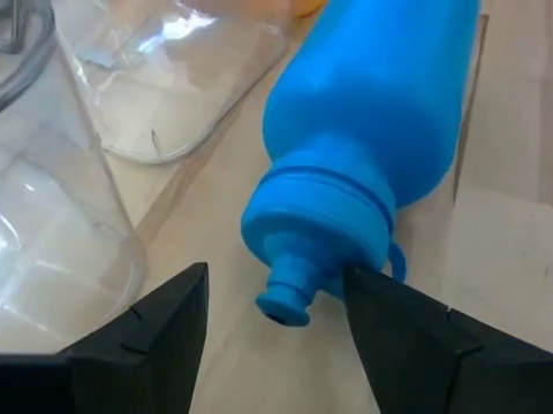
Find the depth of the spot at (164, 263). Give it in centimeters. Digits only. 16.2
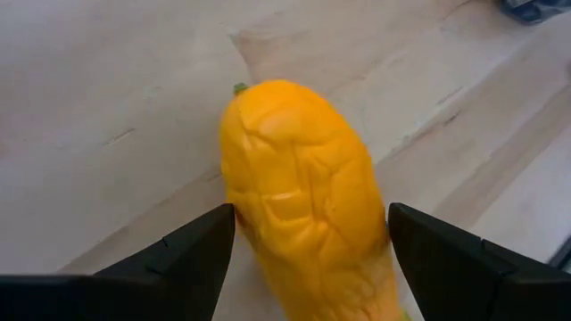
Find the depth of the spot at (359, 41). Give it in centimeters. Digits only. 15.0
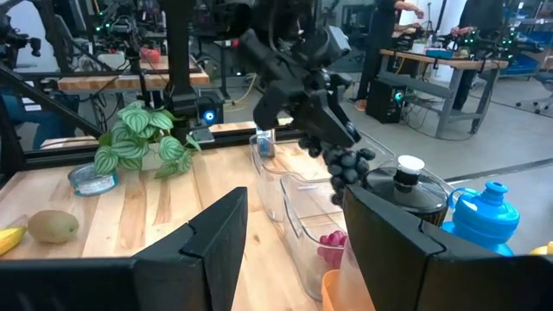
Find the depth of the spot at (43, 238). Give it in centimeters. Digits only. 42.0
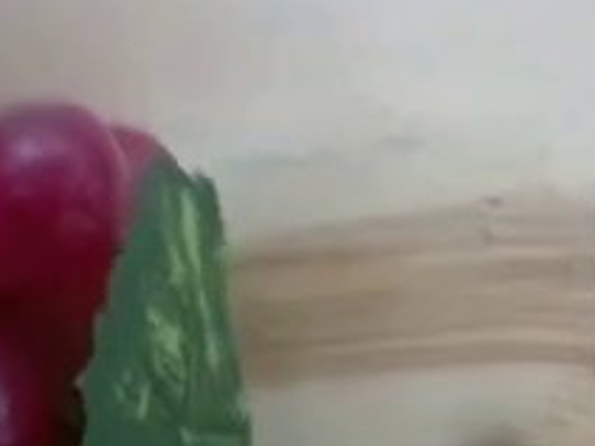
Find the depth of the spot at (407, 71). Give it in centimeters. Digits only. 14.3
